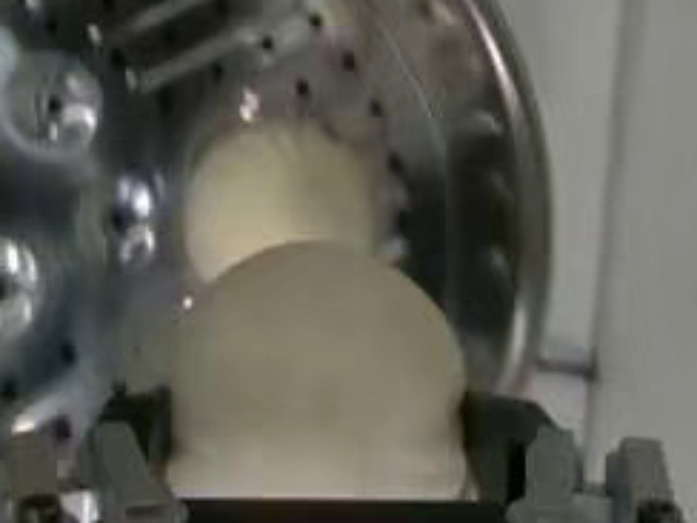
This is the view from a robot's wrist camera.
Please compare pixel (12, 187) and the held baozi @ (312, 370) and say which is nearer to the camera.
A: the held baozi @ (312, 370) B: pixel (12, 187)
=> A
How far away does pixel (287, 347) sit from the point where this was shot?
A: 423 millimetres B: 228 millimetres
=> B
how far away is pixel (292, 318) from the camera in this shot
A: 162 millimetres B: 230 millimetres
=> B
